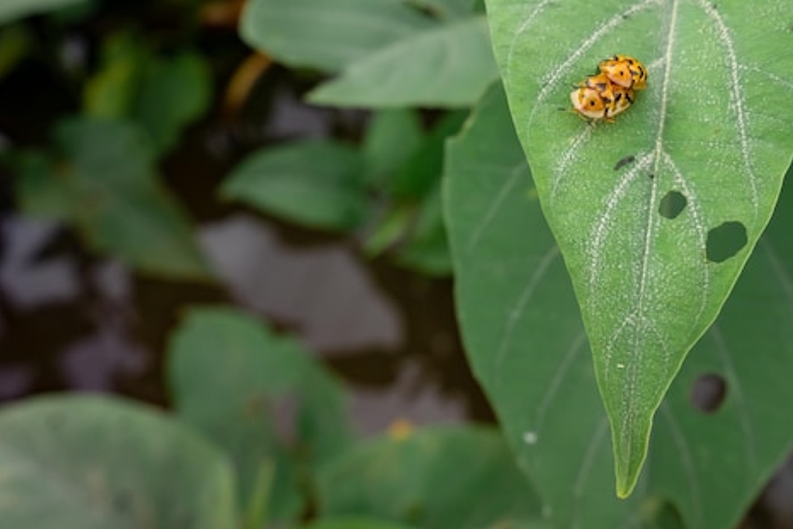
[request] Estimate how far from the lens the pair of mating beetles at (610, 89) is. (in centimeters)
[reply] 18.8 centimeters
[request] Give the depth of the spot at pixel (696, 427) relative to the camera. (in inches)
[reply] 9.3 inches
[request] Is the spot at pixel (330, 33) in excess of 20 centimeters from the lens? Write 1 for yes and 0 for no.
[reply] 1
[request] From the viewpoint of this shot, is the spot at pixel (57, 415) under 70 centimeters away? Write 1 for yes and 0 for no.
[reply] 1
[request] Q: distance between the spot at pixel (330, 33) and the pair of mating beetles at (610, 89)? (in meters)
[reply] 0.122 meters
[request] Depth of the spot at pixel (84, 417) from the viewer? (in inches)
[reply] 13.3 inches
